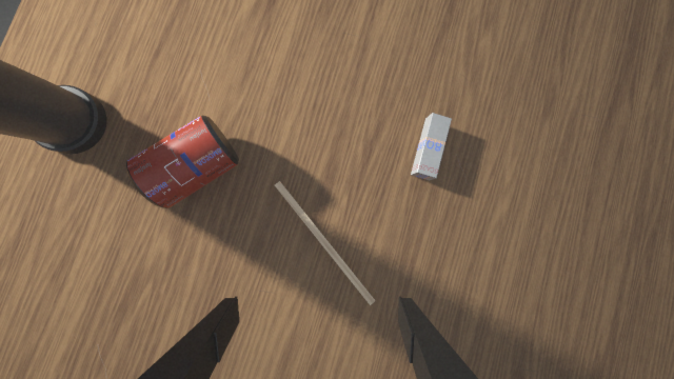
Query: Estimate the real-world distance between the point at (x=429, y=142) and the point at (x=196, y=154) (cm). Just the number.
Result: 30.0
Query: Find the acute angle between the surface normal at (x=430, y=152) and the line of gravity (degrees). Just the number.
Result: 0
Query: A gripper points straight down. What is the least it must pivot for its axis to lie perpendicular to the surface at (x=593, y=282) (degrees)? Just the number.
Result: 0
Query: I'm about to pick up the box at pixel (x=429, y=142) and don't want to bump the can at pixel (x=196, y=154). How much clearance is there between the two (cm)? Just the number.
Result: 24.0
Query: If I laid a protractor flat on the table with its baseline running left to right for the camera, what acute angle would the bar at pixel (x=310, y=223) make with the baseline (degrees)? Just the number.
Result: 51
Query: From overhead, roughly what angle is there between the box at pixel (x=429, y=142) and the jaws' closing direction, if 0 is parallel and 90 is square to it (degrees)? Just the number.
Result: 74
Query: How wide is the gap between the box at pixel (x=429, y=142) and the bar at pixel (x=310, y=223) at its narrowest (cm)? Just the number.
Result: 15.4
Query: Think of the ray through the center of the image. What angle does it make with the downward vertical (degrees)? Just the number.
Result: 6
